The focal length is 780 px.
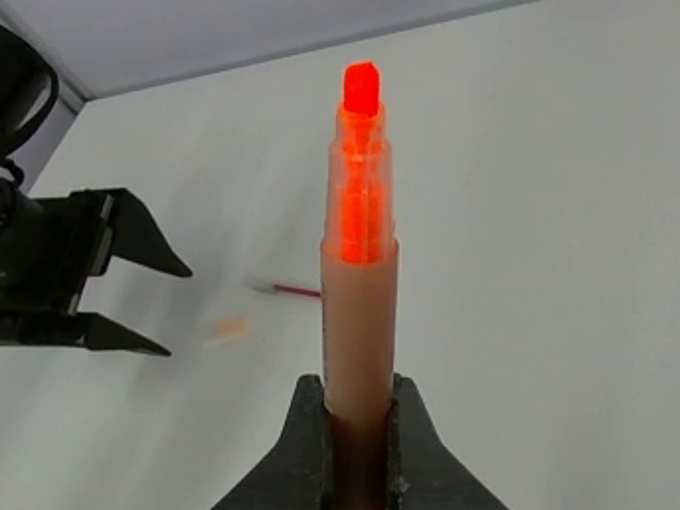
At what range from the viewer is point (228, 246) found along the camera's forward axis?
63.1 cm

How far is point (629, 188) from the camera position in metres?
0.466

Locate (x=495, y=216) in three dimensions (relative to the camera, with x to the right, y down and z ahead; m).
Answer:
(0.103, -0.025, 0.507)

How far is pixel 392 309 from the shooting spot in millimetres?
112

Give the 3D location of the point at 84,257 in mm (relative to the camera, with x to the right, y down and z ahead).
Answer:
(-153, 2, 469)

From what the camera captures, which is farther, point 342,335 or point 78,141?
point 78,141

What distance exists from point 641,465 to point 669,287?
10.4 cm

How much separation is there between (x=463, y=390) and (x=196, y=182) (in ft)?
1.209

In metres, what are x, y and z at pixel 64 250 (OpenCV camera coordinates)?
(-0.165, -0.003, 0.472)

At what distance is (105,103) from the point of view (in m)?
0.911

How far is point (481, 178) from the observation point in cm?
53.5

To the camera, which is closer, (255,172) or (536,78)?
(536,78)

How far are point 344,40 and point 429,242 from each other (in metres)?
0.332

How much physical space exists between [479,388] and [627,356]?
0.273 ft

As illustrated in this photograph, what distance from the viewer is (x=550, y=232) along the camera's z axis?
1.563ft

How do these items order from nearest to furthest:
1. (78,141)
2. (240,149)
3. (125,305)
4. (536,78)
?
(536,78)
(125,305)
(240,149)
(78,141)

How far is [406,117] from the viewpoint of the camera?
620mm

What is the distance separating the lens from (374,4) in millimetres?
728

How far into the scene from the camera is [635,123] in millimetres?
495

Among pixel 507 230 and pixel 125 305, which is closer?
pixel 507 230

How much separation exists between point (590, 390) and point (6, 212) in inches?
13.21

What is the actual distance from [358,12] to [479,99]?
0.209 metres

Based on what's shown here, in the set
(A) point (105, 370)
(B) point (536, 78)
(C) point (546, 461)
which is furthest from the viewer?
(A) point (105, 370)
